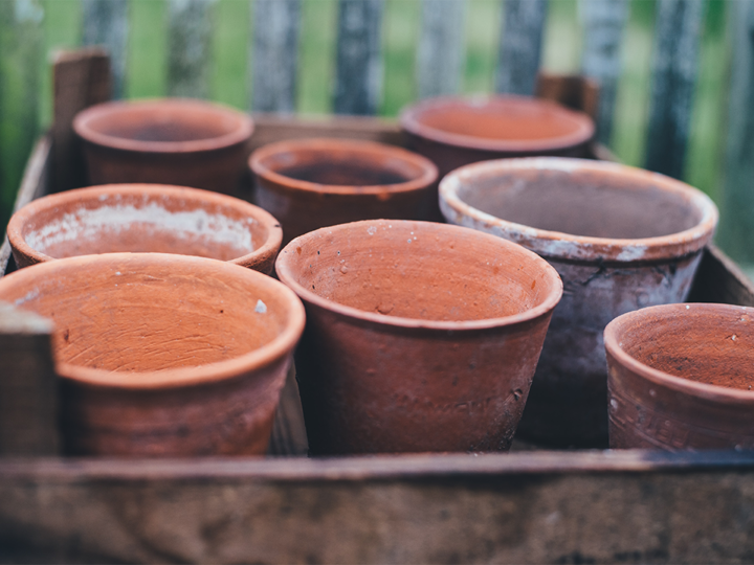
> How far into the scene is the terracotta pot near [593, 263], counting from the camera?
56.8 cm.
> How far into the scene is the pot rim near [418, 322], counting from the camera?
47.9 cm.
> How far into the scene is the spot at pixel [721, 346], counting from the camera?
55.3 cm.
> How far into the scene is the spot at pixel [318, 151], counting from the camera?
75.9 cm.
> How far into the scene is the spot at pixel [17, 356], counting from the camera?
42.9 cm.
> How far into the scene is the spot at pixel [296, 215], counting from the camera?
66.0 cm.
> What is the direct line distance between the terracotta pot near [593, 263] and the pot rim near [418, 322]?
About 12.8 cm, straight-line.
